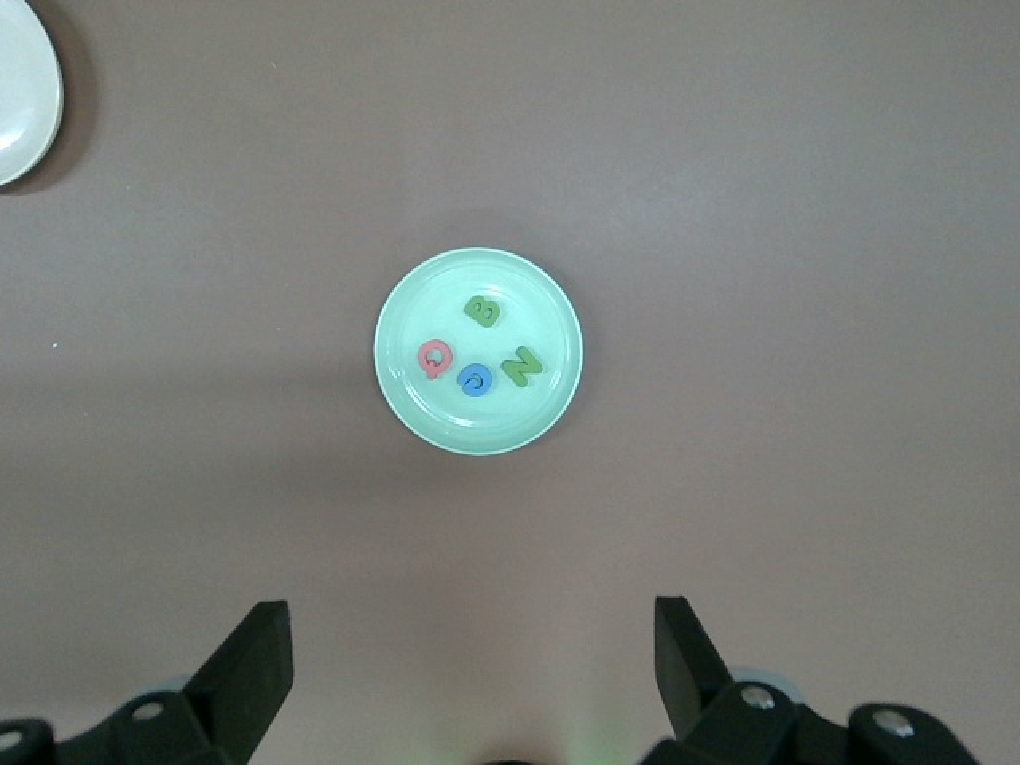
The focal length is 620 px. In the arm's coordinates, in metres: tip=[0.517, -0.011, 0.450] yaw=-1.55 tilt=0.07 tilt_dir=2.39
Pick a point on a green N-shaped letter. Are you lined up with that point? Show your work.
Green N-shaped letter: pixel (529, 365)
Spot straight below the gripper: (519, 370)
Gap right in the picture ≈ 0.010 m
Gap up in the picture ≈ 0.006 m
Picture right, in the arm's axes = (cos(yaw), sin(yaw)) = (cos(-1.55), sin(-1.55)) = (0.021, -1.000)
Picture up, in the arm's axes = (-sin(yaw), cos(yaw)) = (1.000, 0.021)
Move = gap right × picture right + gap up × picture up = 0.010 × (0.021, -1.000) + 0.006 × (1.000, 0.021) = (0.006, -0.010) m
Target = tip + move = (0.517, -0.011) + (0.006, -0.010) = (0.523, -0.021) m
Distance to move = √(0.006² + (-0.010)²) = 0.012 m
Lined up (within 0.02 m)? 0.012 < 0.02, so yes
